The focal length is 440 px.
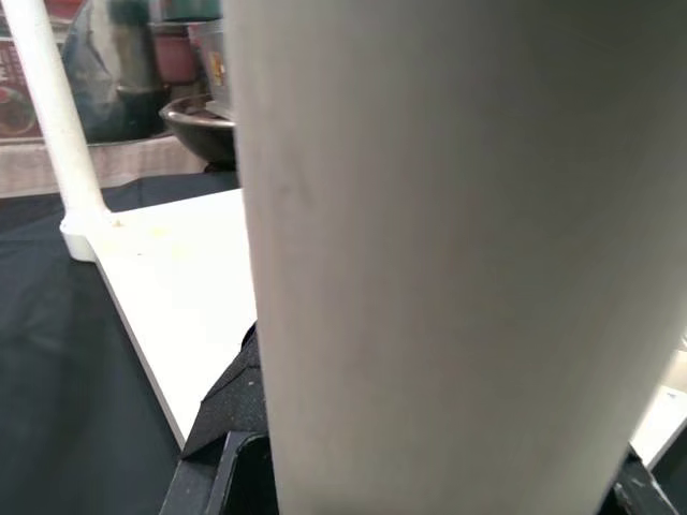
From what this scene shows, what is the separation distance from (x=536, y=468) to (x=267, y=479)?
0.040 m

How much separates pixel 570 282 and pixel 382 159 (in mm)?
26

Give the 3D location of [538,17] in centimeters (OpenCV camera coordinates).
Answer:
(1.8, -2.2, 4.1)

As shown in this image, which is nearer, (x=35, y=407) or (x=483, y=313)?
(x=483, y=313)

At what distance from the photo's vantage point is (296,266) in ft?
0.188

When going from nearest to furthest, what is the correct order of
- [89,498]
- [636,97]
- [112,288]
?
[636,97], [89,498], [112,288]

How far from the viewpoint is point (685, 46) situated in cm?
4.3

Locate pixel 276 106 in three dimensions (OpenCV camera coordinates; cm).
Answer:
(-0.8, -1.7, 5.1)

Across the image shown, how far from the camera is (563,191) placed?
0.046 meters

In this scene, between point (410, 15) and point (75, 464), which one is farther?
point (75, 464)

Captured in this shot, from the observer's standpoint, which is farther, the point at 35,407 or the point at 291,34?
the point at 35,407

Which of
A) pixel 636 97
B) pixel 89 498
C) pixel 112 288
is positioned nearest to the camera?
pixel 636 97

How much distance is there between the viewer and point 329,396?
6.1cm

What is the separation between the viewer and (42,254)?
449 mm

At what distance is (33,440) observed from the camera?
10.15 inches

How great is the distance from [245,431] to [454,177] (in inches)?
1.87

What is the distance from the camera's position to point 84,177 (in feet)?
1.387

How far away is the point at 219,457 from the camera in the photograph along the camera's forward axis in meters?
0.063

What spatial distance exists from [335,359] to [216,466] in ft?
0.077

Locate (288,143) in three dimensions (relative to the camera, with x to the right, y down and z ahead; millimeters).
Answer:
(-7, -13, 52)

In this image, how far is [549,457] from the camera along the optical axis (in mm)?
61

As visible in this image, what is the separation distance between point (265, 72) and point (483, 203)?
0.029 m

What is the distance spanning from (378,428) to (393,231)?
29mm
